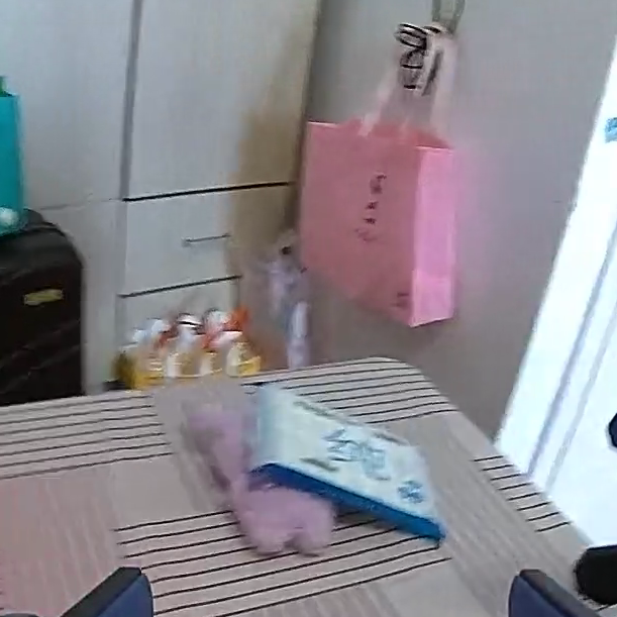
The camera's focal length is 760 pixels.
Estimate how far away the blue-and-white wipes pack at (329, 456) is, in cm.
46.2
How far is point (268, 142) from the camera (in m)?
1.331
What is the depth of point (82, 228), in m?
1.216
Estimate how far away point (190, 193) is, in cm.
130.0
